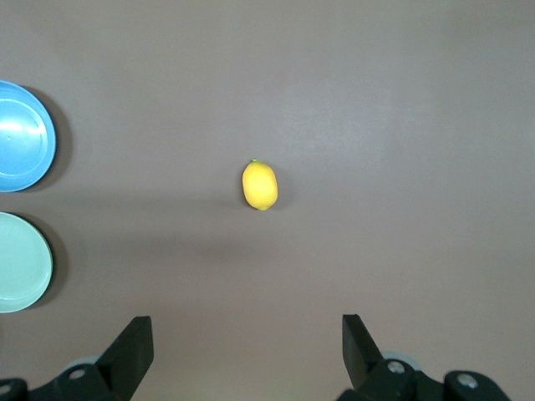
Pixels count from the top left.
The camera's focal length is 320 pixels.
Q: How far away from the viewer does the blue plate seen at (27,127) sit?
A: 59.1 cm
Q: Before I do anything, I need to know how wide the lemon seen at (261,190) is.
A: 6.0 cm
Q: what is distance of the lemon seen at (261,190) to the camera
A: 55.5 cm
